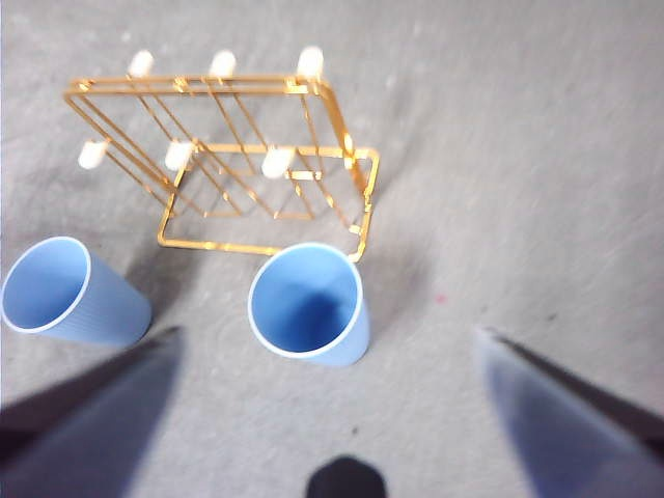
<question>I need the distance between the fingertips and the blue cup at column 60, row 293. Reply in plain English.</question>
<answer>The gap from the gripper tips to the blue cup at column 60, row 293 is around 15.4 inches.</answer>
